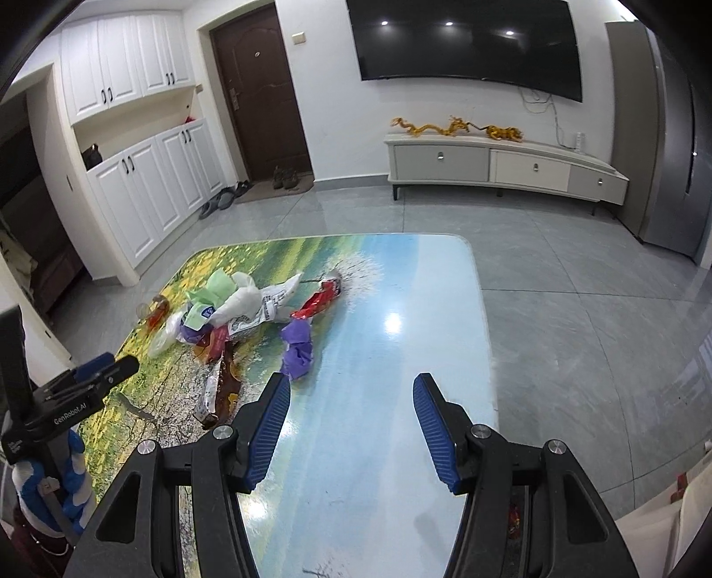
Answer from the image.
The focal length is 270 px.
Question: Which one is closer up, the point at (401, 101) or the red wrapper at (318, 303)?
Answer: the red wrapper at (318, 303)

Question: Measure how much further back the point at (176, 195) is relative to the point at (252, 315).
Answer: roughly 152.1 cm

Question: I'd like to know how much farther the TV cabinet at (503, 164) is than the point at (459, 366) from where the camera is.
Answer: roughly 107.2 cm

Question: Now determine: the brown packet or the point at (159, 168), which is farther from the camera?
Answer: the point at (159, 168)

